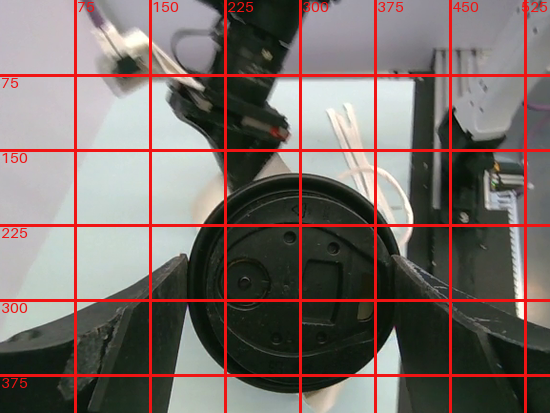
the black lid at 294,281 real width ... 7.8 cm
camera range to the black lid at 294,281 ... 14.0 cm
